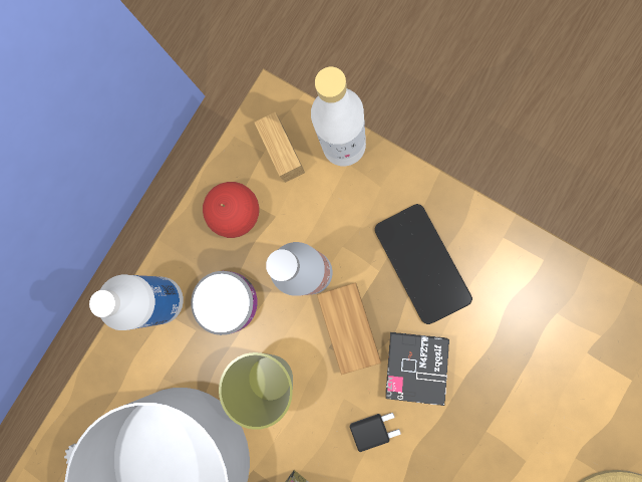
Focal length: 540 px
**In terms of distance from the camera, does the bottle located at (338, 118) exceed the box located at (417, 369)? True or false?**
False.

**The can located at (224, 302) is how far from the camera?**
71.4 centimeters.

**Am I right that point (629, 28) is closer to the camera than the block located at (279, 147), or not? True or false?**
False.

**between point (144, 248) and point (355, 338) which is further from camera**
Point (144, 248).

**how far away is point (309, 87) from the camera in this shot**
139.2 centimeters.

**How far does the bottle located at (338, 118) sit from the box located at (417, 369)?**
32.8 centimeters.

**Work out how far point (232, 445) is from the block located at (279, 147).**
38.3 centimeters.

